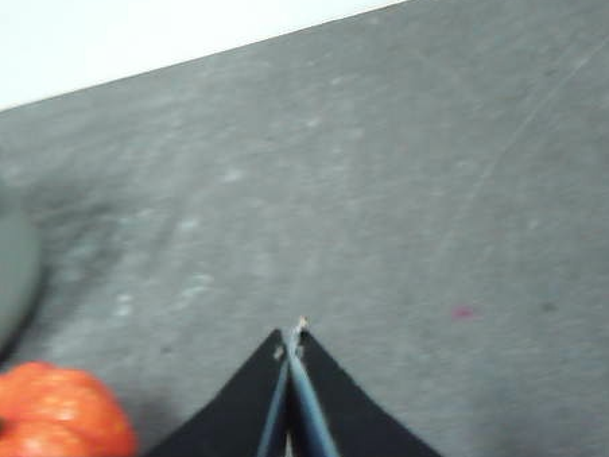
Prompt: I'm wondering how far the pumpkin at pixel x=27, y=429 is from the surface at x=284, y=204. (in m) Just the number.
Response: 0.225

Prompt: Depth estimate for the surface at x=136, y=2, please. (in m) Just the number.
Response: 0.740

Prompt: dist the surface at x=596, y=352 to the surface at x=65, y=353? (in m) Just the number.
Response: 0.277

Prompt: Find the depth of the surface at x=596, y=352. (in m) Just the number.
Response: 0.251

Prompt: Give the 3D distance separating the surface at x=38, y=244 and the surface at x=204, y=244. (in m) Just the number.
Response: 0.108

